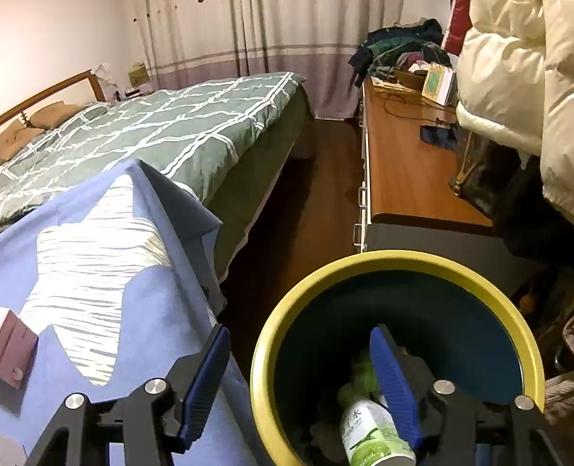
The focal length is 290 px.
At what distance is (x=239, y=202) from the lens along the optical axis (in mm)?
984

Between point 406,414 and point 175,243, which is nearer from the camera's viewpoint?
point 406,414

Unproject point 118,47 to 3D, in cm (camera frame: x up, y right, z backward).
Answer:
(214.3, -190.2, -234.8)

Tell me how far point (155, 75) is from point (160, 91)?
110.9 centimetres

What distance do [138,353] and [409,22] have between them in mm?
3041

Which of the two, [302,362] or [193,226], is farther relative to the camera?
[193,226]

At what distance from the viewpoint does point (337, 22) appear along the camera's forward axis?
82.29 inches

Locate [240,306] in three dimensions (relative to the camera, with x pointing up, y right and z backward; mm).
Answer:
(-295, -190, -1129)

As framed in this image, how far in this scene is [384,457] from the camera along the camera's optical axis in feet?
0.589

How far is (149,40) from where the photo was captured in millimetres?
2406

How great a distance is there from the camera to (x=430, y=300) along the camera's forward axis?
0.259 metres

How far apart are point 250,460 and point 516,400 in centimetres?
11.8

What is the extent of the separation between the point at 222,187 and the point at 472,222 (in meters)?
0.691

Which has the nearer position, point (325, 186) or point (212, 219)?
point (212, 219)

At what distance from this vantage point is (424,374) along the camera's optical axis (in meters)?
0.075

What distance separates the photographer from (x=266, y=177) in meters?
1.219

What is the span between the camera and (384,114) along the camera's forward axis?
100.9cm

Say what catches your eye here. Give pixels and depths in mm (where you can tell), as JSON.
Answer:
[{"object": "bed", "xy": [151, 140], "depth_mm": 991}, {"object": "curved wooden headboard", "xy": [14, 112]}, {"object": "long orange-brown cabinet", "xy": [400, 171], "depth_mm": 642}]
